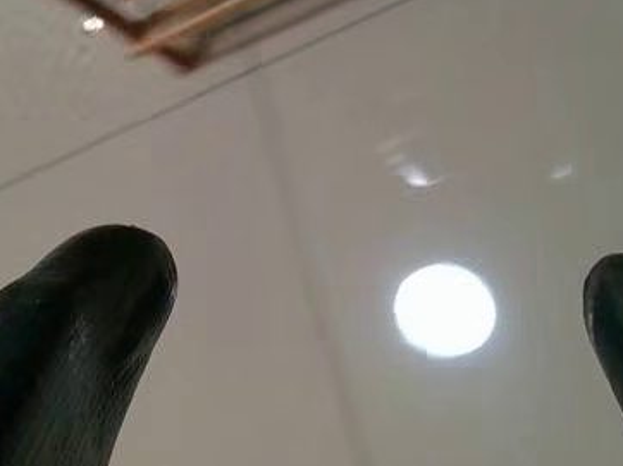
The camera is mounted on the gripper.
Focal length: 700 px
the point at 119,318 depth (from camera):
8.5 centimetres
depth reading for the point at 93,454:
8.1 centimetres
depth reading for the point at 107,265:
8.7 centimetres
depth order the point at 66,129 vs the point at 69,465 - farther:
the point at 66,129
relative depth the point at 55,159 wrt the point at 81,257:
75.8 centimetres
the point at 66,129 / the point at 55,159 distance:
3.7 centimetres
